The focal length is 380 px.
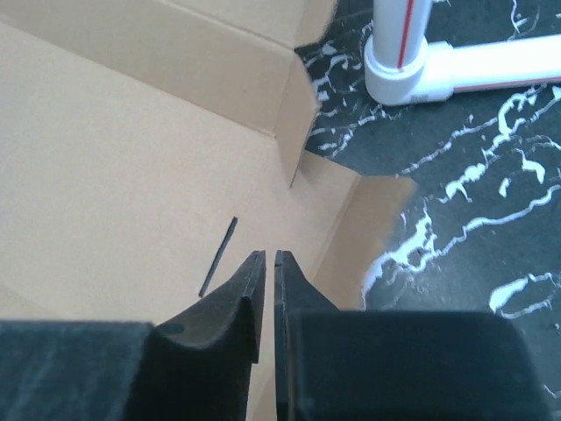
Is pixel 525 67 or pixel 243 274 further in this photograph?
pixel 525 67

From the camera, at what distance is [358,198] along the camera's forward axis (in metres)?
0.236

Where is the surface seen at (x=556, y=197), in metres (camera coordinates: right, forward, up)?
(0.165, 0.221, 0.008)

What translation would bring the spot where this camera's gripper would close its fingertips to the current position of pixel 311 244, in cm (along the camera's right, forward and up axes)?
(2.5, 9.9, -0.3)

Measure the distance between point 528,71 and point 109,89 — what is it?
28.0 cm

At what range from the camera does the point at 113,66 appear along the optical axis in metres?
0.278

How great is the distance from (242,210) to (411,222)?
0.112 meters

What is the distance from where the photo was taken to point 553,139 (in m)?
0.226

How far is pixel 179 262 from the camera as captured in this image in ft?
0.876

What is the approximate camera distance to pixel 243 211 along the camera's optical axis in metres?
0.262

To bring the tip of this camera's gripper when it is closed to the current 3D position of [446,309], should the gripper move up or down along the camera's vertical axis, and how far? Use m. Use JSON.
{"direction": "down", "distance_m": 0.041}

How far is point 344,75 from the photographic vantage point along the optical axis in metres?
0.259

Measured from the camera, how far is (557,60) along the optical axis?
0.687 feet

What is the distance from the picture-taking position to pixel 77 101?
11.27 inches

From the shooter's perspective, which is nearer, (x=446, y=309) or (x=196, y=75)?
(x=446, y=309)

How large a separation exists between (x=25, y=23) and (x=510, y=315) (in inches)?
15.31

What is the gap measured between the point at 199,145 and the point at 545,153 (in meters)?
0.225

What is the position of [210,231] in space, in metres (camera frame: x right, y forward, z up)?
(-0.048, 0.265, -0.015)

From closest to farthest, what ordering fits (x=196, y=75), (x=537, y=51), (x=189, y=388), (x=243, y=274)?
(x=189, y=388) < (x=243, y=274) < (x=537, y=51) < (x=196, y=75)

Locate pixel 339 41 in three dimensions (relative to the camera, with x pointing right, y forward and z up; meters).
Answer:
(0.041, 0.264, 0.117)

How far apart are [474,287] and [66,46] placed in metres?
0.327

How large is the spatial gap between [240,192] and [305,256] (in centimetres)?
6.3

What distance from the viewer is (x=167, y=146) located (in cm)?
28.1

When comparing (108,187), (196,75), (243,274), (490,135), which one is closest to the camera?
(243,274)

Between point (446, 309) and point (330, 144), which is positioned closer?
point (446, 309)

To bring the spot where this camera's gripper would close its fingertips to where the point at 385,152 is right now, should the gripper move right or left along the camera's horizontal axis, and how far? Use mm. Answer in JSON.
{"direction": "right", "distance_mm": 73}

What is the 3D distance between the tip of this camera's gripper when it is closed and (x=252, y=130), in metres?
0.136
